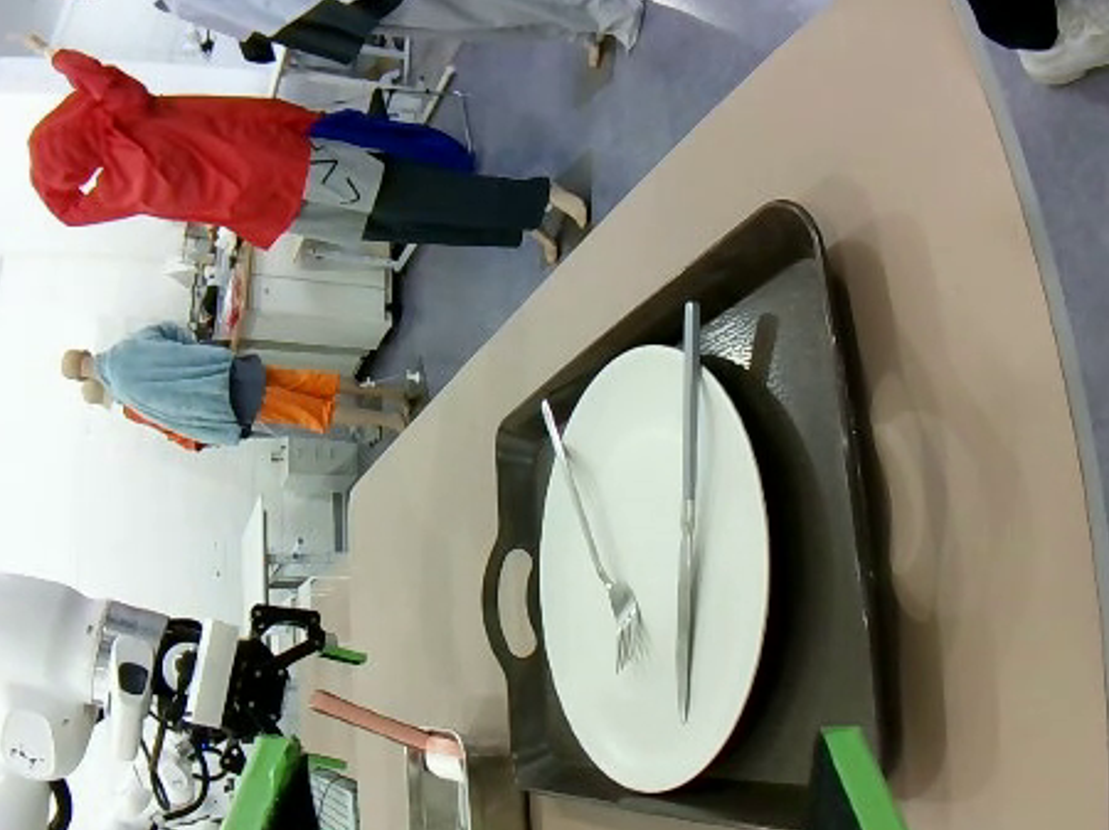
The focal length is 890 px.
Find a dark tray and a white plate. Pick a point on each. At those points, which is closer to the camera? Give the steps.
Dark tray: pixel (777, 318), depth: about 43.8 cm
White plate: pixel (622, 434), depth: about 55.1 cm
Depths: 43.8 < 55.1
Answer: dark tray
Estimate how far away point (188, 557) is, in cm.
467.4
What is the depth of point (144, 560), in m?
4.544
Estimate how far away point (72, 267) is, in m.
4.573
